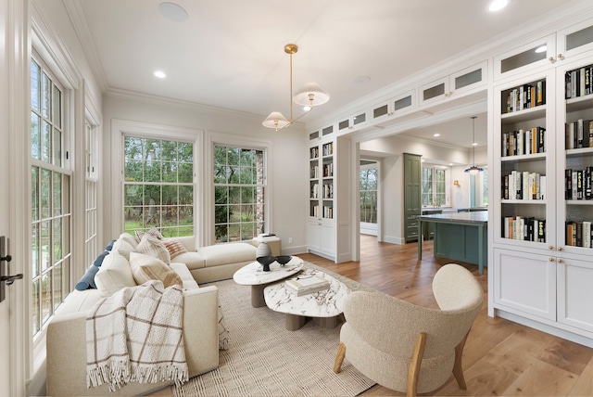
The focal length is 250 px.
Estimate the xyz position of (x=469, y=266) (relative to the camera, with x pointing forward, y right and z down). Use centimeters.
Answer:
(466, 317, 125)

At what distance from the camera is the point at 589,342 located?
2.13m

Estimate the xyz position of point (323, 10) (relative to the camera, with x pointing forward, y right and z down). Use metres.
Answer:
(2.19, 0.24, -1.62)

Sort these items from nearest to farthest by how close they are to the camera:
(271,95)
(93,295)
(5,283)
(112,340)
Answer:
(5,283)
(112,340)
(93,295)
(271,95)

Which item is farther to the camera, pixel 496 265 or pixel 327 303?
pixel 496 265

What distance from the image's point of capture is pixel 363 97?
4.10 meters

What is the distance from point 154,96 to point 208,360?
156 inches

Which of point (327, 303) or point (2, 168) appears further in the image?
point (327, 303)

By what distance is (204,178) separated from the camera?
4.54m

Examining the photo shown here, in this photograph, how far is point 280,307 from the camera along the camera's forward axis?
2.14 meters

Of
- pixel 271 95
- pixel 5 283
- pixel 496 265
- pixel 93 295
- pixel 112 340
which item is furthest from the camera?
pixel 271 95

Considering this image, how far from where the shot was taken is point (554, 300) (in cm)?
227

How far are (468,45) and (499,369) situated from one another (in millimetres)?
3004

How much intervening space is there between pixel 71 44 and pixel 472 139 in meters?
8.73

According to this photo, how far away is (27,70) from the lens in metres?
1.41

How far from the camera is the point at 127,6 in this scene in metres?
2.16

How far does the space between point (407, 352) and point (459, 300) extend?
50cm

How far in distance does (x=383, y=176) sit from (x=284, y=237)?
11.8 feet

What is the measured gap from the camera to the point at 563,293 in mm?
2223

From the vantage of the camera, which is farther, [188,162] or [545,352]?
[188,162]

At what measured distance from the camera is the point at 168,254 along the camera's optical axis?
3.16 m

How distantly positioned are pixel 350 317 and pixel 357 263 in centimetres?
356

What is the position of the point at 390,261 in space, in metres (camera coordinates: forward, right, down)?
(5.00, 1.85, 1.23)
